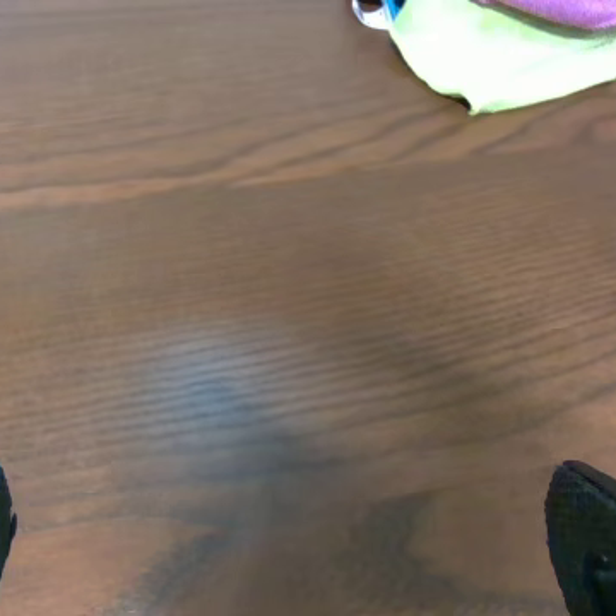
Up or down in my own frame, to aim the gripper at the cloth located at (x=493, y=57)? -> Up.
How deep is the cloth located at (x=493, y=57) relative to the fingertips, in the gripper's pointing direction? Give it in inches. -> 12.9 inches.
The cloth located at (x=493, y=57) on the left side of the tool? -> No.
